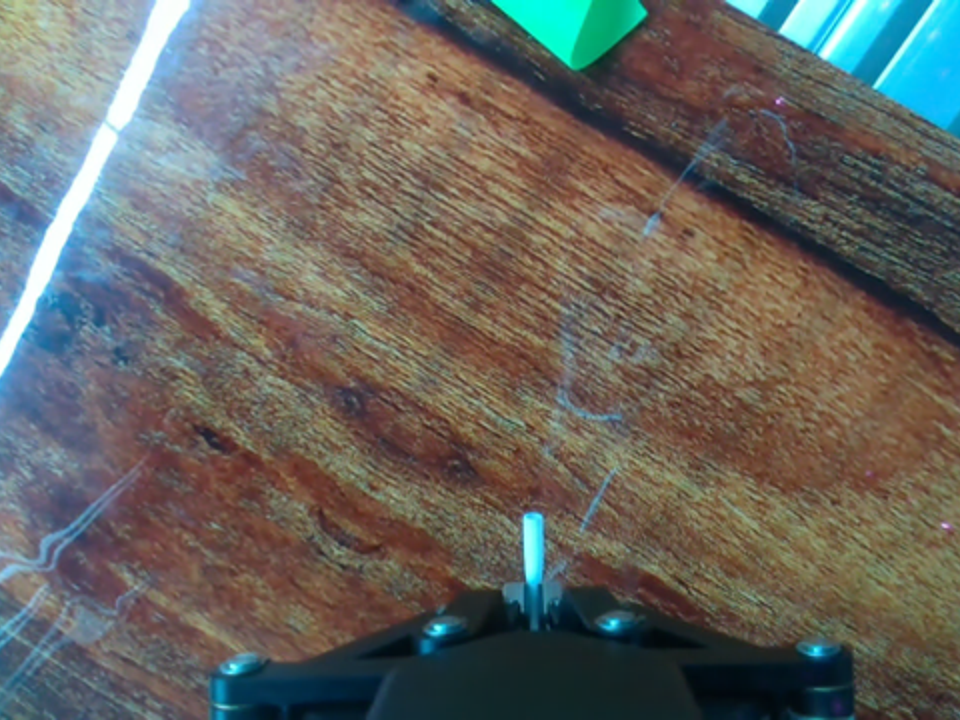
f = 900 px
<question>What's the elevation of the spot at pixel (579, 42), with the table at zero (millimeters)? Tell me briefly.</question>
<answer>It's 19 mm up.</answer>
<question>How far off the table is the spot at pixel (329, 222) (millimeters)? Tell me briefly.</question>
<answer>Its height is 0 mm.</answer>
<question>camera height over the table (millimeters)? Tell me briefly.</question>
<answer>The camera is at 362 mm.</answer>
